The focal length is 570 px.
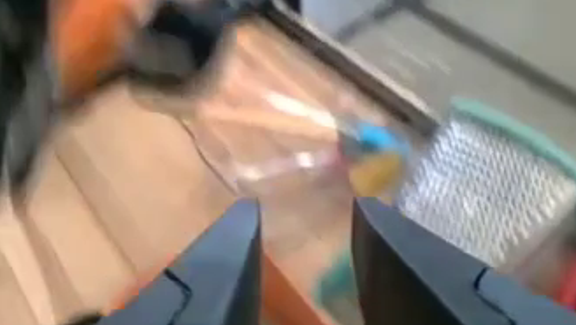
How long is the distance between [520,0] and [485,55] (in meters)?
0.38

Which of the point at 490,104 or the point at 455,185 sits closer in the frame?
the point at 455,185

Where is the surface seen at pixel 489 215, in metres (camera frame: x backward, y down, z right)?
(-0.487, 0.043, 0.167)

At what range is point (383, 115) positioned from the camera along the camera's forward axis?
0.69 meters

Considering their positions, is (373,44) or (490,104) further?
(373,44)

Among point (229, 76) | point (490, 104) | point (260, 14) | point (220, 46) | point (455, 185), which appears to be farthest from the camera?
point (490, 104)

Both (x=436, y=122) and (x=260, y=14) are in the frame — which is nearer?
(x=436, y=122)

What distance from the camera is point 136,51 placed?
10.22 inches

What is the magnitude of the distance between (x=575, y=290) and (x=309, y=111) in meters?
0.35

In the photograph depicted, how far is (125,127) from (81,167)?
0.07m

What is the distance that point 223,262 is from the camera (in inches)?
3.05

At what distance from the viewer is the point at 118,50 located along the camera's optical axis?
9.43 inches

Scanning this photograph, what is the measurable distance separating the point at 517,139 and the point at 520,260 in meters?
0.11

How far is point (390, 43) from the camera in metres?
2.11

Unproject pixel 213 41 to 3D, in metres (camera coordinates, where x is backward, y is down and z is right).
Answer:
(-0.266, -0.057, -0.035)

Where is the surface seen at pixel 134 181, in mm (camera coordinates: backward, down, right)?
(-649, 21, -176)

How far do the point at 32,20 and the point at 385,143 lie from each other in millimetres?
461

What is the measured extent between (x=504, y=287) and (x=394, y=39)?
84.09 inches

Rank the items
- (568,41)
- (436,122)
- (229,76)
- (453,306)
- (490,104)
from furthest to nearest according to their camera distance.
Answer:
1. (568,41)
2. (490,104)
3. (229,76)
4. (436,122)
5. (453,306)

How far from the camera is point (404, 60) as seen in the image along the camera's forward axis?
80.31 inches

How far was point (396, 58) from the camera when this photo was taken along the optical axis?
2.05 metres

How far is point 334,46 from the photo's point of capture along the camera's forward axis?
75.9 centimetres

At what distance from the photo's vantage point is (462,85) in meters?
1.95
